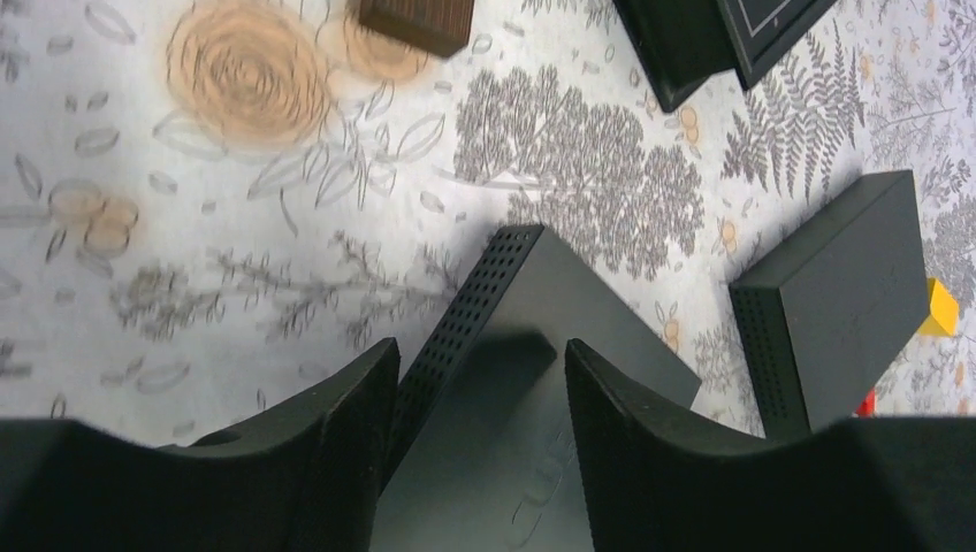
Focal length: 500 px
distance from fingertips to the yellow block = 36.1 cm
